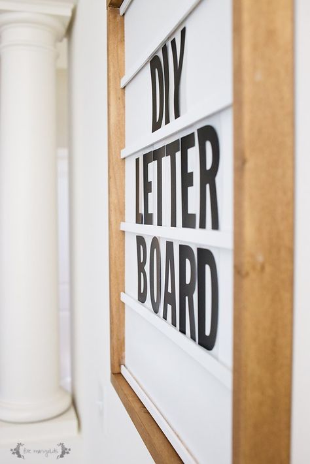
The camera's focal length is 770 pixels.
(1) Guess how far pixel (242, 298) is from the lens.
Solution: 84.5 cm.
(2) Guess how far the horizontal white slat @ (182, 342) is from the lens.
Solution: 107.6 cm.
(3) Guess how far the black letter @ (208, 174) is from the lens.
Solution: 98.5 cm.
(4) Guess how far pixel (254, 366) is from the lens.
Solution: 84.7 cm.
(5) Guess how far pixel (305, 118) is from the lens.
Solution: 84.0 cm.
